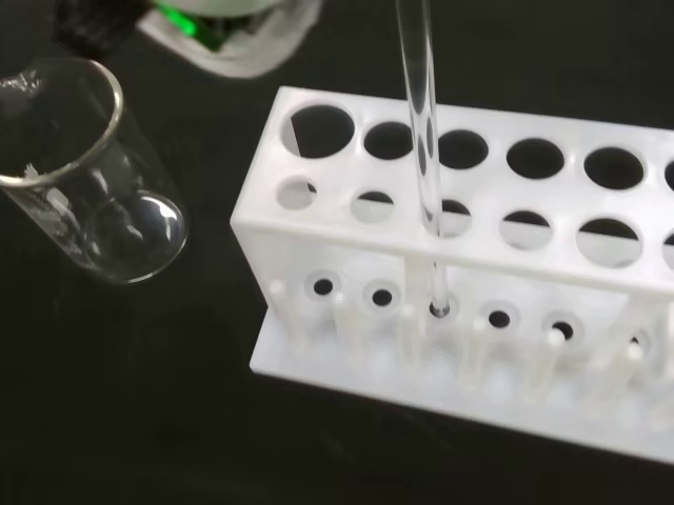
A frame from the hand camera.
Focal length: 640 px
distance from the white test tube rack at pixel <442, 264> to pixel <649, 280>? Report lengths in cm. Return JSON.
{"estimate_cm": 7.3}
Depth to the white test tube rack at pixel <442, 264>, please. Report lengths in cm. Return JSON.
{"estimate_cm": 25.4}
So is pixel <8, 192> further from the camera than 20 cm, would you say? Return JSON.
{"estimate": true}
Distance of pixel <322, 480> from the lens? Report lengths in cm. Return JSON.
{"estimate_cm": 28.2}
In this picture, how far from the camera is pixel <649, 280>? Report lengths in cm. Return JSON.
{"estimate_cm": 21.8}
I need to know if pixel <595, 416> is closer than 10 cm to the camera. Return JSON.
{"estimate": false}
